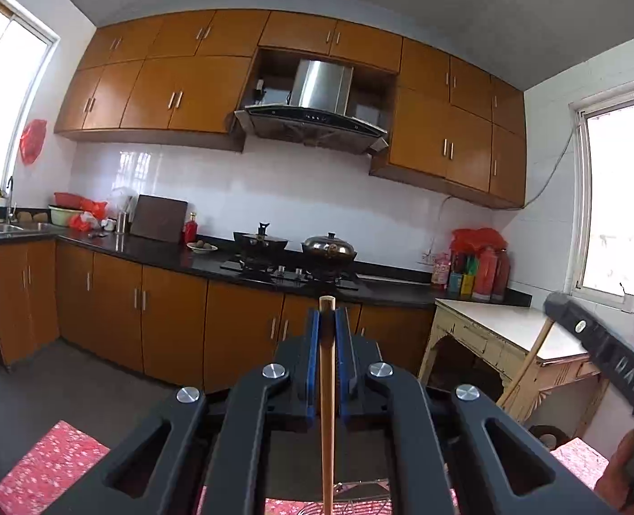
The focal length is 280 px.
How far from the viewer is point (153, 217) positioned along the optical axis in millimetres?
1659

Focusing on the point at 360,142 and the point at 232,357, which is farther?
the point at 360,142

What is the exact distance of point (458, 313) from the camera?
3.564 feet

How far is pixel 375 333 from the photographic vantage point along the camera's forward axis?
4.402ft

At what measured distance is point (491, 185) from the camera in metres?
1.518

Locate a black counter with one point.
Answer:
[158, 245]

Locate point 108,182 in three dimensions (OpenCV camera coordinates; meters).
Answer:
(-1.638, -0.560, 1.669)

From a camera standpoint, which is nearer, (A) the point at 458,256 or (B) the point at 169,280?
(B) the point at 169,280

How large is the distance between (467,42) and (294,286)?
2.080 meters

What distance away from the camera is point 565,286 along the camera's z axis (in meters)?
1.128

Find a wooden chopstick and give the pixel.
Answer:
[327,404]

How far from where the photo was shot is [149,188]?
5.602 ft

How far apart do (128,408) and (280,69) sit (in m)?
2.225

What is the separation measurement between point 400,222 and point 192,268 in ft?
4.485

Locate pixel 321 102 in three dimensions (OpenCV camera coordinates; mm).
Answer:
(22, -898, 1435)

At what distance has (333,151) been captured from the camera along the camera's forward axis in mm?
1783

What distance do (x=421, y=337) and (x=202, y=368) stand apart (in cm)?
116.7

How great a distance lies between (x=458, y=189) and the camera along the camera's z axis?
162.2 centimetres

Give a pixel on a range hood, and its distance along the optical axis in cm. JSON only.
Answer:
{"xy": [316, 120], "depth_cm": 133.3}
